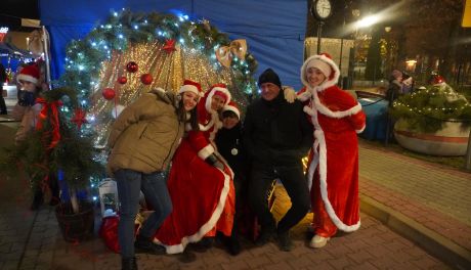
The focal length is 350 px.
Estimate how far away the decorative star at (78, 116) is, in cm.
424.2
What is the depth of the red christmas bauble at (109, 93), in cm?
463.7
